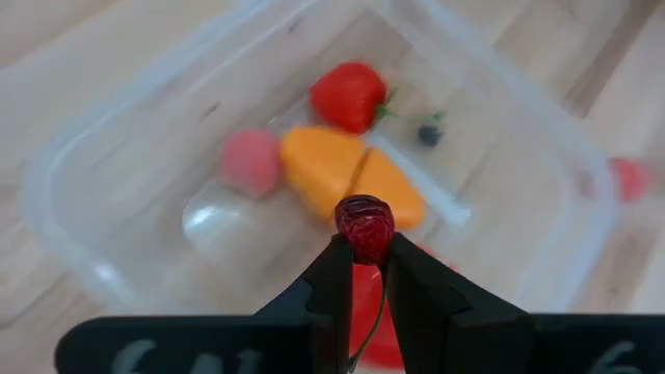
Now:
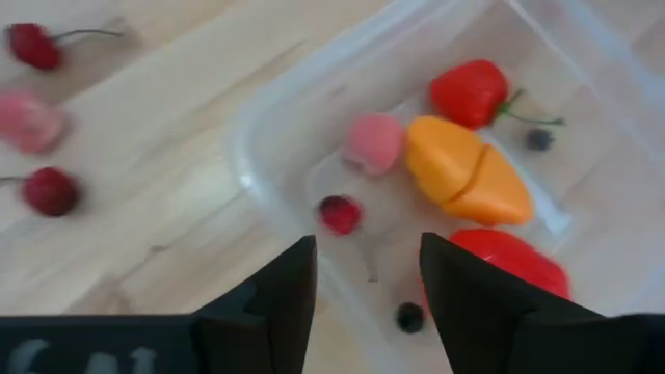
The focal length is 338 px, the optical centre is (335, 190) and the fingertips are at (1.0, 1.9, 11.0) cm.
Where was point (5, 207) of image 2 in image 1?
out of view
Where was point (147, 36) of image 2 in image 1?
out of view
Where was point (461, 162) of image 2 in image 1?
[340, 172]
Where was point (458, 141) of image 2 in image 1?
[336, 150]
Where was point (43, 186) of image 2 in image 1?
out of view
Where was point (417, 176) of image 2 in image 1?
[299, 191]
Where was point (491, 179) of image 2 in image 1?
[374, 184]
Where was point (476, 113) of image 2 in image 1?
[355, 117]
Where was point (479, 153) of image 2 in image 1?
[360, 158]
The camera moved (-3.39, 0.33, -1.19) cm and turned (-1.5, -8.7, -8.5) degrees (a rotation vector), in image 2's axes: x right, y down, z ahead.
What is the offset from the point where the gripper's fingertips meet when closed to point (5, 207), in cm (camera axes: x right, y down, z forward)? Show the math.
Match in image 1: out of view, so can't triangulate
Depth by eye ≈ 16.7 cm
Right of the camera ≈ -16.5 cm
Down from the camera ≈ 0.8 cm
From the fingertips = (right, down, depth) − fingertips = (-16.5, 0.8, 16.7) − (1.0, 1.9, 11.0) = (-17.5, -1.1, 5.7) cm
Between the fingers? no
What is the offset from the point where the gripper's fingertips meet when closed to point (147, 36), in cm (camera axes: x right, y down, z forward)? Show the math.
Match in image 1: out of view, so can't triangulate
Depth by eye ≈ 19.4 cm
Right of the camera ≈ -11.0 cm
Down from the camera ≈ -9.0 cm
From the fingertips = (right, down, depth) − fingertips = (-11.0, -9.0, 19.4) − (1.0, 1.9, 11.0) = (-12.0, -10.9, 8.4) cm
Between the fingers? no
